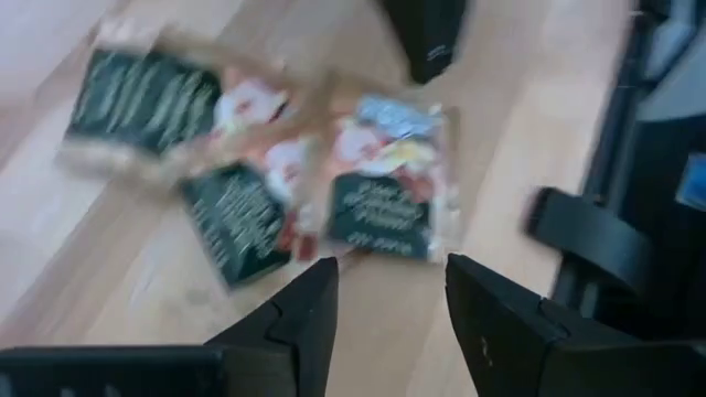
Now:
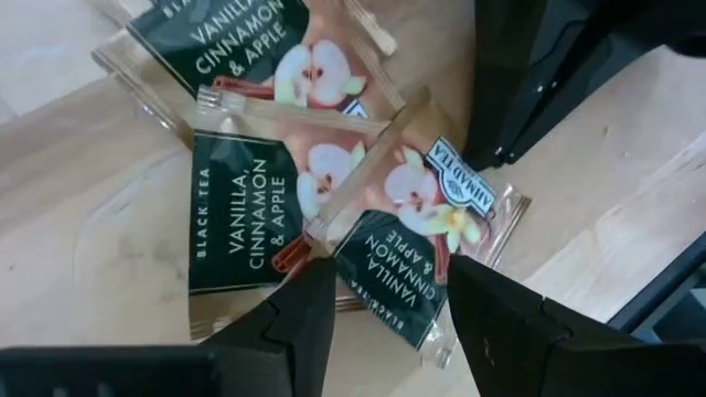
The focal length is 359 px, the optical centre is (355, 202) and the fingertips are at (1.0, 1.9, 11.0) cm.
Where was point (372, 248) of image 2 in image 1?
[352, 204]
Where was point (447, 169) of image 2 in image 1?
[379, 116]
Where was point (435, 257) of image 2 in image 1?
[405, 185]
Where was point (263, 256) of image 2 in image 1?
[268, 242]
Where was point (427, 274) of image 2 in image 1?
[404, 201]
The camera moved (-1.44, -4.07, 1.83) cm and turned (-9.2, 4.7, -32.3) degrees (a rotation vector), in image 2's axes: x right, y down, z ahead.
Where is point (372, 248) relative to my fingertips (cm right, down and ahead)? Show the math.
Same point in image 1: (352, 204)
Lens distortion: small
Without the rotation = (352, 204) rotated by (9.2, -4.7, 32.3) degrees = (339, 139)
Shift in y = 139 − 248 = -109 px
Pixels from centre = 139 − 202 = -63 px
Depth = (focal length × move down − pixels from centre × move ahead) ÷ shift = (359 × (-4.07) − (-63) × 1.83) ÷ (-109) = (-1461.13 − (-115.29)) ÷ (-109) = -1345.84 ÷ (-109) = 12.3 cm
Right of the camera = (x − centre x) × depth ÷ focal length = (372 − 355) × 12.3 ÷ 359 = 0.6 cm
Down from the camera = (y − centre y) × depth ÷ focal length = (248 − 202) × 12.3 ÷ 359 = 1.6 cm
From the fingertips = (right, down, depth) − fingertips = (0.6, 1.6, 12.3) − (1.0, 1.9, 11.0) = (-0.4, -0.3, 1.3) cm
Between the fingers? maybe
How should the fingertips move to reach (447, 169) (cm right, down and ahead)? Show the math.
Same point in image 1: (379, 116)
Lens distortion: small
Without the rotation = (379, 116) rotated by (9.2, -4.7, 32.3) degrees = (412, 76)
Shift in y = 76 − 169 = -93 px
Pixels from centre = 76 − 202 = -126 px
Depth = (focal length × move down − pixels from centre × move ahead) ÷ shift = (359 × (-4.07) − (-126) × 1.83) ÷ (-93) = (-1461.13 − (-230.58)) ÷ (-93) = -1230.55 ÷ (-93) = 13.2 cm
Right of the camera = (x − centre x) × depth ÷ focal length = (447 − 355) × 13.2 ÷ 359 = 3.4 cm
Down from the camera = (y − centre y) × depth ÷ focal length = (169 − 202) × 13.2 ÷ 359 = -1.2 cm
From the fingertips = (right, down, depth) − fingertips = (3.4, -1.2, 13.2) − (1.0, 1.9, 11.0) = (2.4, -3.1, 2.2) cm
Between the fingers? no
